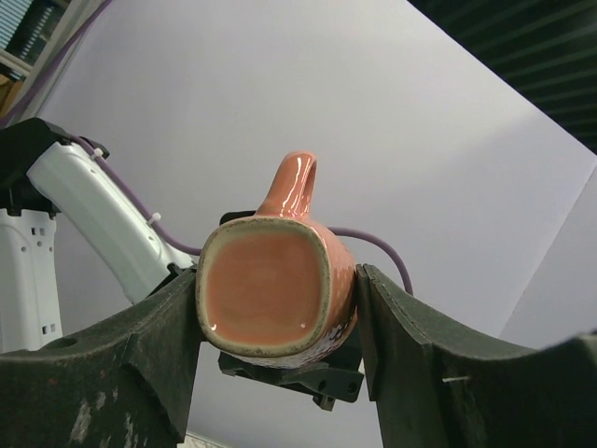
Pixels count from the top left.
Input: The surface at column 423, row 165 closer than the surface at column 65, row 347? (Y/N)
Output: N
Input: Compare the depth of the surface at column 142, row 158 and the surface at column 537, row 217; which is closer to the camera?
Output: The surface at column 142, row 158 is closer.
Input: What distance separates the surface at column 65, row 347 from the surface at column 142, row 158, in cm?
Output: Around 63.7 centimetres.
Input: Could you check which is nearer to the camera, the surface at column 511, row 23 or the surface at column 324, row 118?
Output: The surface at column 324, row 118, by the look of it.
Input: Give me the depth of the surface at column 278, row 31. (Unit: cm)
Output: Estimated at 68.2 centimetres.
